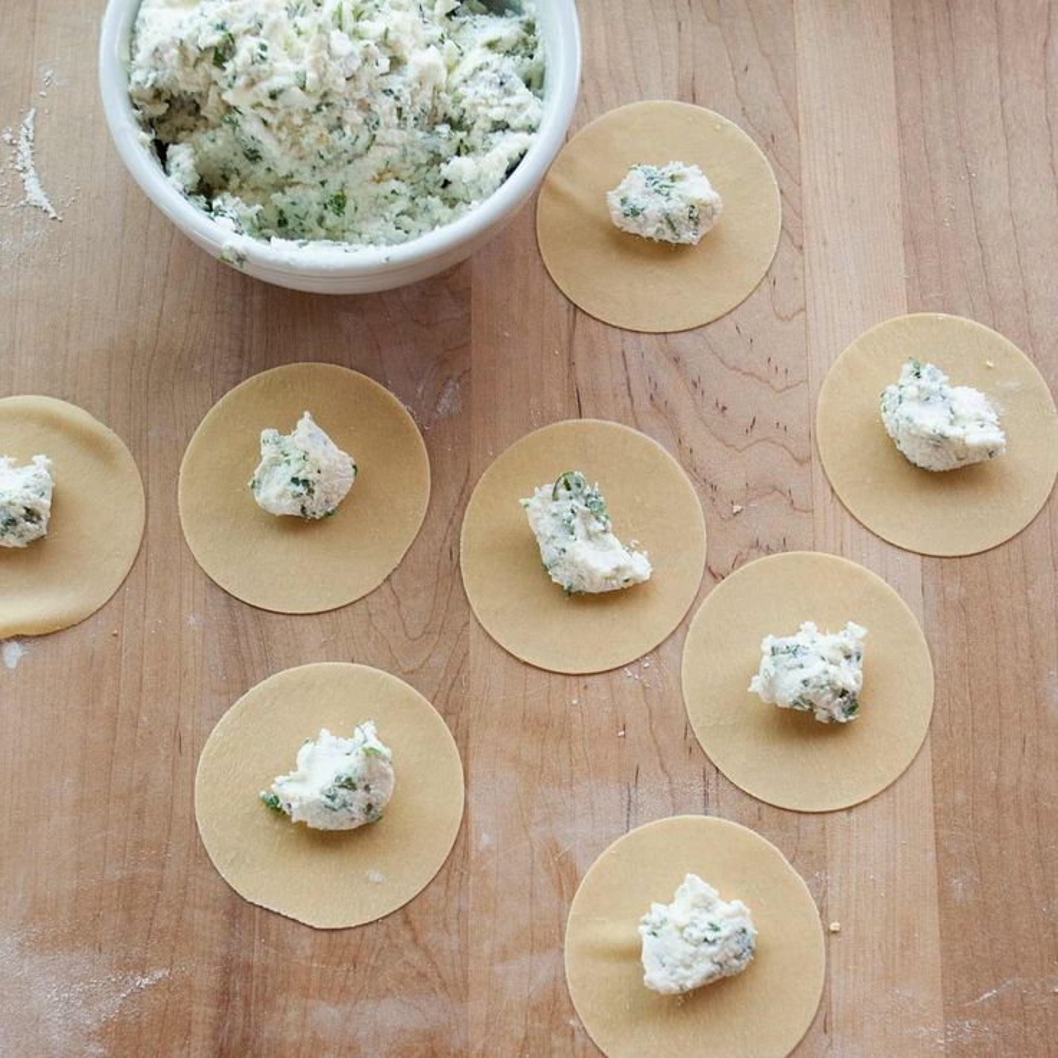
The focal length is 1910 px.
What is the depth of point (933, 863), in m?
0.540
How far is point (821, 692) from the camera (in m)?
0.529
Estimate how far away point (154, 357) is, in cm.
55.1
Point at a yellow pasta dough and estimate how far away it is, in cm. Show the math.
Position in the image: (329, 856)
Edges: (194, 804), (462, 789)
Span in the image = sqrt((462 - 194)^2 + (804 - 789)^2) = 268 px
Physical span: about 7.5 cm
Distance = focal length * physical span / span in the image = 1910 * 7.5 / 268 = 53.5 cm
